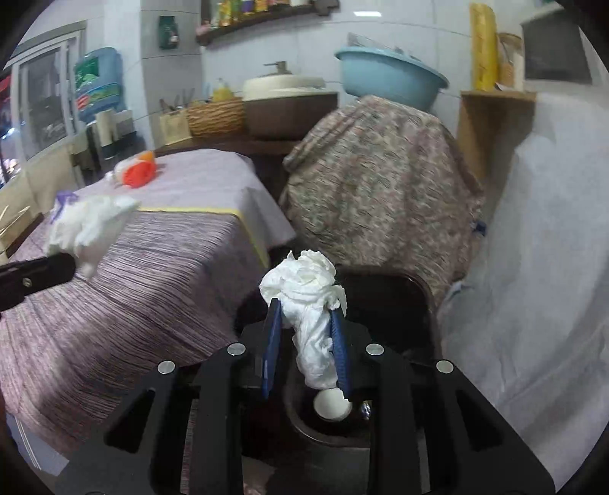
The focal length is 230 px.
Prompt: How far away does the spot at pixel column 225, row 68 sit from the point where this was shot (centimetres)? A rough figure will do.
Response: around 91cm

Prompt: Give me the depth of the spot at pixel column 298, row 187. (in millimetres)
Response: around 660mm

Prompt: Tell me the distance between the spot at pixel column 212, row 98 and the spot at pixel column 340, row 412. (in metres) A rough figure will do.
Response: around 1.36m

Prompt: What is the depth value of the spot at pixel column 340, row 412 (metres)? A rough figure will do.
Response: around 0.31m

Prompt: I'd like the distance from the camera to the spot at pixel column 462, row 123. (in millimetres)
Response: around 689mm

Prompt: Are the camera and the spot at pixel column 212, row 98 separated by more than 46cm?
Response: yes

